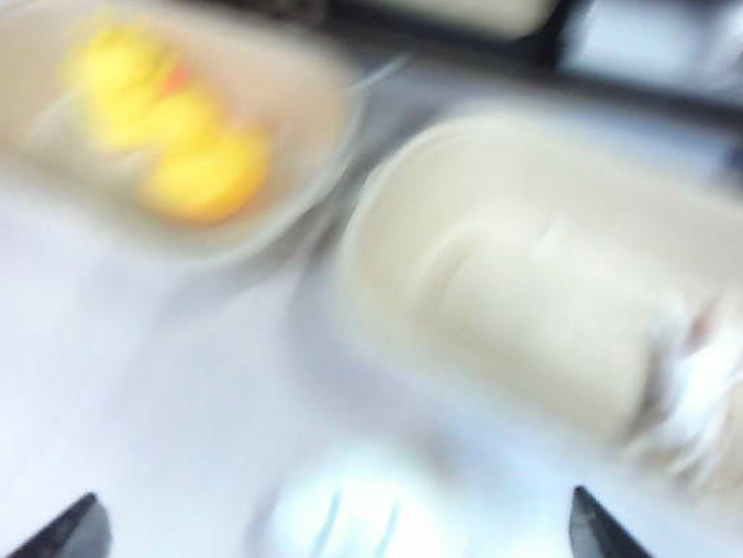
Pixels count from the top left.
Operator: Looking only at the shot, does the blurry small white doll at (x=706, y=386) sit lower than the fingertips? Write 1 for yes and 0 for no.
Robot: 0
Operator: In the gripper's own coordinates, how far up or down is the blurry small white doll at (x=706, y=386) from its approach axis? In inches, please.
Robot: down: 3.0
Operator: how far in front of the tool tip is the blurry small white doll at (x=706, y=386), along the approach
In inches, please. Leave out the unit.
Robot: 4.2
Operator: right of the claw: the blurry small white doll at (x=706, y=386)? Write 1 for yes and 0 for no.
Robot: 1
